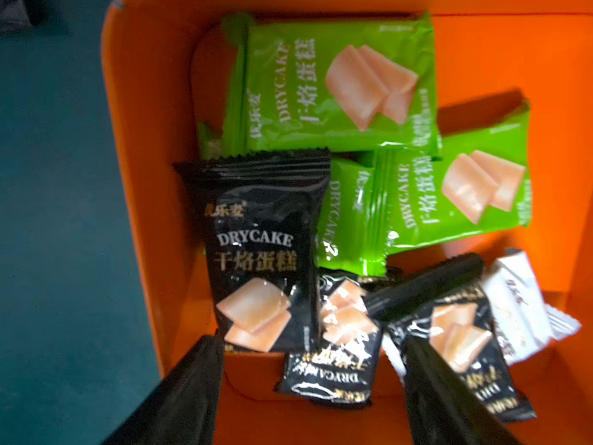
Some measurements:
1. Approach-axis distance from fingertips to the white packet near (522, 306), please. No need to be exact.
3 centimeters along the approach axis.
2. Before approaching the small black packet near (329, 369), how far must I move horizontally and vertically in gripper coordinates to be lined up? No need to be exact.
The gripper should go 1 centimeter to the right and 4 centimeters down.
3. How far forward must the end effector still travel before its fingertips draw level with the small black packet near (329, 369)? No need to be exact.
2 centimeters more.
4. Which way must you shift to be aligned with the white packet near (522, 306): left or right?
Right, as far as I can tell.
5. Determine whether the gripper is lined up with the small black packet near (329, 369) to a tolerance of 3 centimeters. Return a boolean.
false
